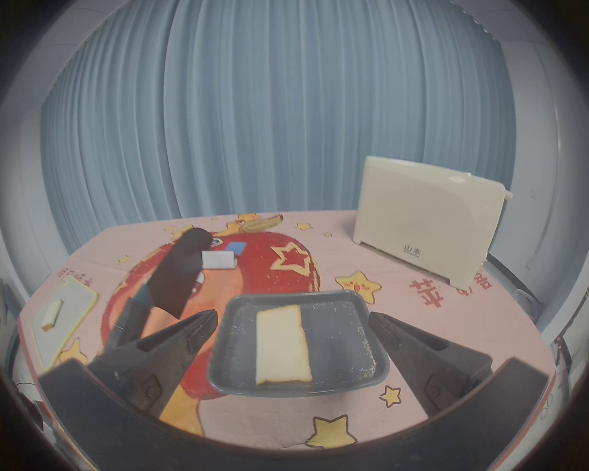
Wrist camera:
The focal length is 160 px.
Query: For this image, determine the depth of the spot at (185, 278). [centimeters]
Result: roughly 18.5 centimeters
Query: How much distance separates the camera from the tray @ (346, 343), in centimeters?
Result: roughly 13.2 centimeters
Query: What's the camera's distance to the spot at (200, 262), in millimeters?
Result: roughly 227 millimeters
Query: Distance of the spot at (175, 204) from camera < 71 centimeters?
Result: no
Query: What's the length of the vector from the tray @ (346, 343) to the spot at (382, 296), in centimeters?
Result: roughly 8.6 centimeters
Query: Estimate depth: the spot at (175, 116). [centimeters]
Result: roughly 65.0 centimeters
